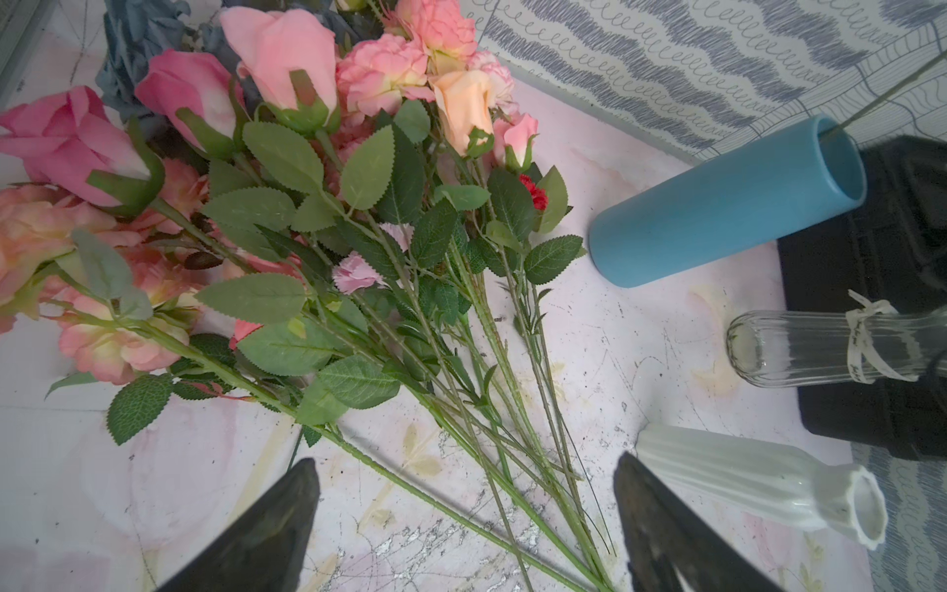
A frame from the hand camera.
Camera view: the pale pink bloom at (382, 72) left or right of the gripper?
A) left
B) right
A
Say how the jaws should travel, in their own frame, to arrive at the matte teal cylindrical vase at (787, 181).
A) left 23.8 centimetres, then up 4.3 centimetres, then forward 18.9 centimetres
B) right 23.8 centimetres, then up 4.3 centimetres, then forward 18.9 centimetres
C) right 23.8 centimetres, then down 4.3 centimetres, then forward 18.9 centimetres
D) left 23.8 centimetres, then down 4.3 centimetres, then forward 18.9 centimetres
B
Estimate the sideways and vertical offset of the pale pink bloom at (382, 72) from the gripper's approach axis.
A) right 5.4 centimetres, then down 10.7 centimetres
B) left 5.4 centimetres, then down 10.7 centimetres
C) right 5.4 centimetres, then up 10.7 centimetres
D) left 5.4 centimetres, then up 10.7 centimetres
D
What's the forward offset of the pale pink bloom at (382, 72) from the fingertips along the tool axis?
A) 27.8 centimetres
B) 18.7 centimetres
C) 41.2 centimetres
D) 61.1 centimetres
B
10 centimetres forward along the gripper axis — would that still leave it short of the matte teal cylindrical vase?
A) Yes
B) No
A
